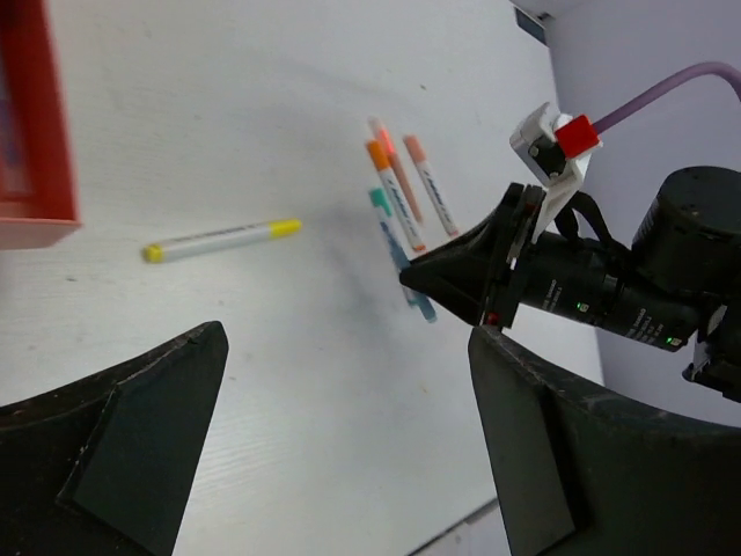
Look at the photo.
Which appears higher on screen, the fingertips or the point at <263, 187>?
the point at <263, 187>
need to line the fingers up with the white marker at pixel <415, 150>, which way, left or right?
right
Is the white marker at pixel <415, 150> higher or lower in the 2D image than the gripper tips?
higher
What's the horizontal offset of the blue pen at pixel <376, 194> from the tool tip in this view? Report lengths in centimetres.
right by 1.8 centimetres
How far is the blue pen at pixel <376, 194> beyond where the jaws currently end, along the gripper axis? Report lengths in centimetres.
~26.5 centimetres
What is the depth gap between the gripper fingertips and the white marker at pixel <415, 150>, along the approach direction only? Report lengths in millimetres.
~341 millimetres
